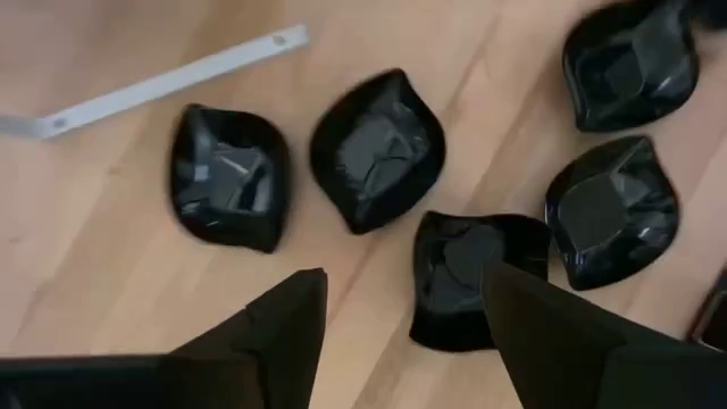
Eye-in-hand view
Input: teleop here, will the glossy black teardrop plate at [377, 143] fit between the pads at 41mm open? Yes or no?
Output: No
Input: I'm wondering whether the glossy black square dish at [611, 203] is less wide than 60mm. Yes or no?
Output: No
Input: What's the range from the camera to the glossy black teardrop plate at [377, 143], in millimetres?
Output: About 244mm
